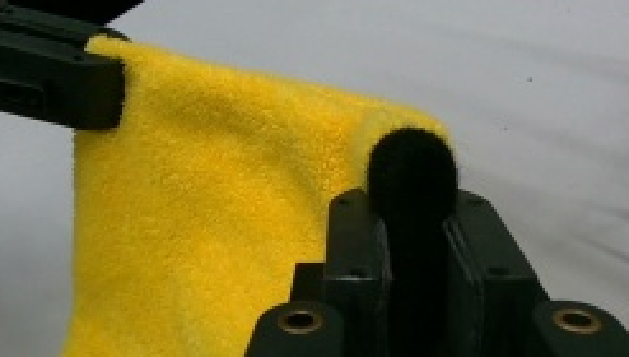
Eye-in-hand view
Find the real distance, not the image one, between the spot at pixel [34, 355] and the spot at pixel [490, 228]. As the crow flies, the spot at pixel [34, 355] to the spot at pixel [490, 228] is 26.0 centimetres.
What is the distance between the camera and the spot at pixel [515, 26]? Along the camera's viewing axis, the spot at pixel [515, 26] is 35.4 centimetres out.
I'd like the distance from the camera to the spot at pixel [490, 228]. The camera's distance to the spot at pixel [490, 228] comes out to 8.7 centimetres.
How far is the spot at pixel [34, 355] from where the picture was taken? The distance between the lens and the spot at pixel [34, 355] is 27.4 centimetres.
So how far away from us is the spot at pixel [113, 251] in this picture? In this image, the depth of the spot at pixel [113, 251] is roughly 17.6 centimetres.
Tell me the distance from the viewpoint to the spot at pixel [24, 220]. From the viewpoint of this photo, the spot at pixel [24, 220] is 35.5 centimetres away.
